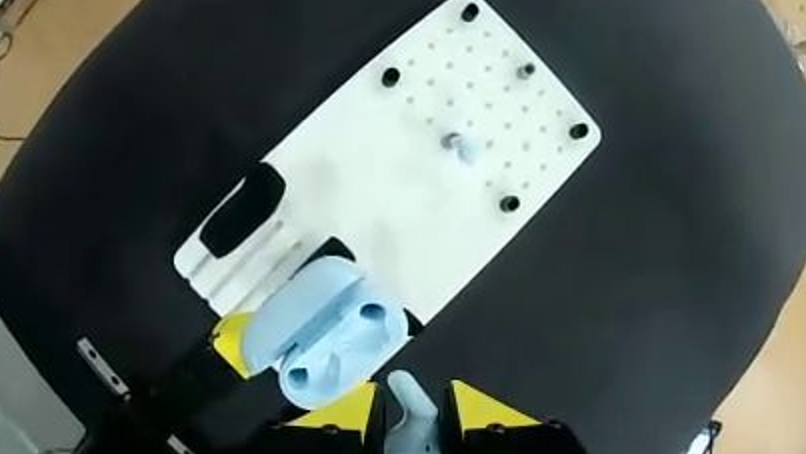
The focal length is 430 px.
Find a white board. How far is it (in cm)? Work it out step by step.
Location: (377, 173)
Opposite edges: (312, 115), (471, 281)
Span in the image = √((471 − 312)² + (281 − 115)²) = 230 px
True span ≈ 15.8 cm
Distance = focal length × true span / span in the image = 430 × 15.8 / 230 = 29.5 cm
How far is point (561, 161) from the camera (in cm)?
30.3
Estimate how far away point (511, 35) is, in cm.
29.1
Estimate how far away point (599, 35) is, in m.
0.312
